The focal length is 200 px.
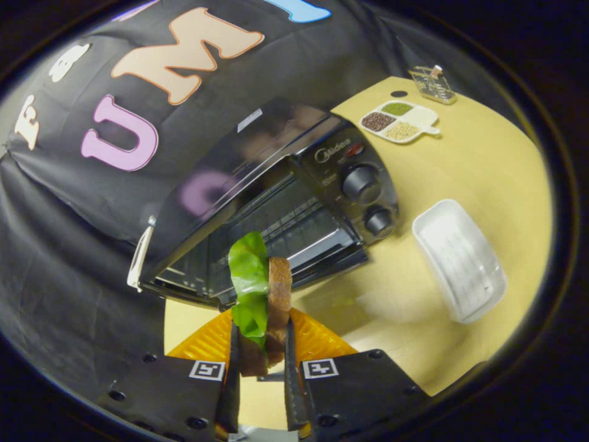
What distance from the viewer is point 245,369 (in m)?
0.083

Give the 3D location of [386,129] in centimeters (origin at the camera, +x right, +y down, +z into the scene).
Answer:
(19.6, -21.1, 34.1)

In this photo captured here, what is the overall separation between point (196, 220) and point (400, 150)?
35.2cm

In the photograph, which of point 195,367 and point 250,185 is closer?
point 195,367

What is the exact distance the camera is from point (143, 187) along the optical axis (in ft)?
1.912

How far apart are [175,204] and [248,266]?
22.1 centimetres

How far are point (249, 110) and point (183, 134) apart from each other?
21.8 centimetres

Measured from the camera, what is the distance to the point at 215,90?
1.363ft

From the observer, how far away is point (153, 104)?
0.377 meters

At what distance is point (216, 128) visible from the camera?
515mm

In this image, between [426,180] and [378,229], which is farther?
[426,180]

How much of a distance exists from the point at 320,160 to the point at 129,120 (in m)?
0.639

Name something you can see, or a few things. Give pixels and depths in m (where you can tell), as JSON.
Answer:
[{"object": "green lettuce leaf", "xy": [248, 270], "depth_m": 0.122}, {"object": "sandwich", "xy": [278, 288], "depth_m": 0.116}, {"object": "white oblong dish", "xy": [458, 261]}, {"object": "tan table", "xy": [479, 166]}, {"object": "orange ribbed tray", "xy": [206, 341], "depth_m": 0.080}, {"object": "black toaster oven", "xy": [295, 202], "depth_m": 0.361}]

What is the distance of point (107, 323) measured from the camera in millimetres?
470

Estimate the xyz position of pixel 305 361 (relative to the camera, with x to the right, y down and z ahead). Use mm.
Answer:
(8, 68, 66)

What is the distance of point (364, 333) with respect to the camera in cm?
20.5

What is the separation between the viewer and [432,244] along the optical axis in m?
0.212

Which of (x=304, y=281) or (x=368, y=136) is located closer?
(x=304, y=281)
